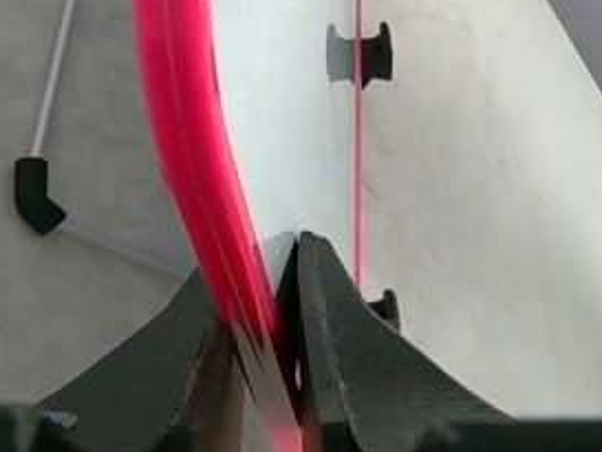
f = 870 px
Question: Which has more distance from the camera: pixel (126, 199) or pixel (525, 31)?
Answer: Pixel (525, 31)

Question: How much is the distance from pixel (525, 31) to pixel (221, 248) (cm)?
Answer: 62.0 centimeters

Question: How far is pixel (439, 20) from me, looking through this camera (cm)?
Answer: 56.2 centimeters

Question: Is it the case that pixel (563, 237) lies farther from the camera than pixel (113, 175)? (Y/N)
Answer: Y

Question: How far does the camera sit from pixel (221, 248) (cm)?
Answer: 9.8 centimeters

